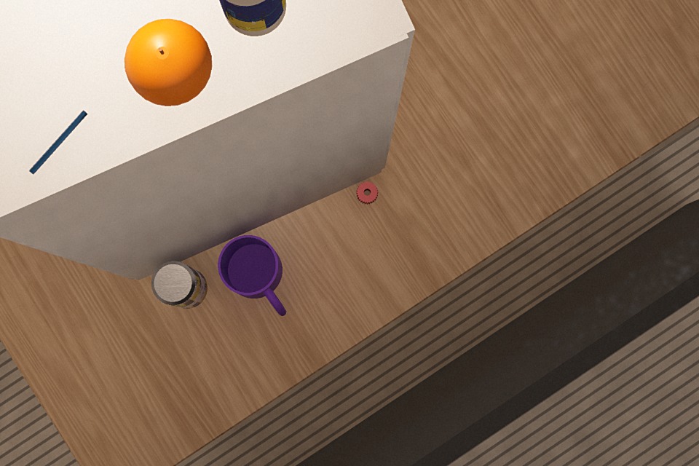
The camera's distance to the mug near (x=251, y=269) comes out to 158 centimetres.
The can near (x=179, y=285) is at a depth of 145 centimetres.
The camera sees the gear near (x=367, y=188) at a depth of 158 centimetres.
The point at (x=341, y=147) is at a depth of 126 centimetres.
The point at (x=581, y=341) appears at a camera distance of 131 centimetres.
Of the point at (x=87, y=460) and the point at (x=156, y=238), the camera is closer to the point at (x=156, y=238).
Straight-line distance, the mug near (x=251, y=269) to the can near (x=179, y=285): 15 centimetres.
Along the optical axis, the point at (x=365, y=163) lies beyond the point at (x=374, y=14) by 55 centimetres.
